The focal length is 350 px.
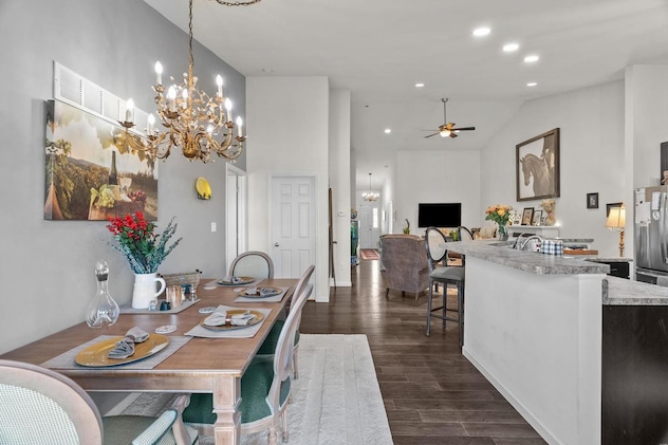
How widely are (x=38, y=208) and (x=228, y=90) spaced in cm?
348

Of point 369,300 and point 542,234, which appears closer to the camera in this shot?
point 369,300

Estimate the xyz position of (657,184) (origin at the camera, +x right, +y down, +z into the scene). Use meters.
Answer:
(4.54, -0.53, 4.86)

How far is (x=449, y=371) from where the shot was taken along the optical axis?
3036 millimetres

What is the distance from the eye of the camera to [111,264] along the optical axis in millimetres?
2455

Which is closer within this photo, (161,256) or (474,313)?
(161,256)

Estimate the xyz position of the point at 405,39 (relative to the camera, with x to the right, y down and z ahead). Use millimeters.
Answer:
(871, -2237, 4242)

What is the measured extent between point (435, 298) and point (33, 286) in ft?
17.1

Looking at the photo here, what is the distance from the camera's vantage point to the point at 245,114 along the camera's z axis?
18.2ft

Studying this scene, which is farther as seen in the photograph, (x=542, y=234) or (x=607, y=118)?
(x=542, y=234)

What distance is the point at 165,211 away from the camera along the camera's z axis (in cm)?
327

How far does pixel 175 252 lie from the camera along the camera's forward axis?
3.48m

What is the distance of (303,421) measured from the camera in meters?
2.27

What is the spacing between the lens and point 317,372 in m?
2.99

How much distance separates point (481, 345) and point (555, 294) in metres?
1.26

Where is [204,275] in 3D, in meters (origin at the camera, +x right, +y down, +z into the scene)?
(-1.56, 0.63, 4.16)

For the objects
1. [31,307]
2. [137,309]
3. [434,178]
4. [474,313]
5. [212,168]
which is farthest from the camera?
[434,178]

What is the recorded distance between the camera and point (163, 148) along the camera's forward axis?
322 centimetres

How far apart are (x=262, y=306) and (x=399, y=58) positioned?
4.04 meters

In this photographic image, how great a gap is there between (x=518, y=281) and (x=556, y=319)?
45 centimetres

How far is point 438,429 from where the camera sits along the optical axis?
2217 mm

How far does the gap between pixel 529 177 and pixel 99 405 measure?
8.15 meters

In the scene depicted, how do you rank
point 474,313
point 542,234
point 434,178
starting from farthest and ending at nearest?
point 434,178, point 542,234, point 474,313
